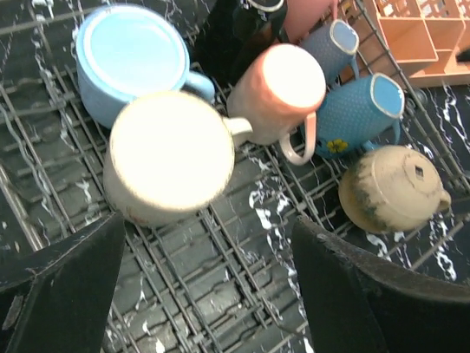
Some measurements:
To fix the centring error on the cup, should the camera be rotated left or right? Left
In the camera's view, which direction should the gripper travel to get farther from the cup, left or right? Right
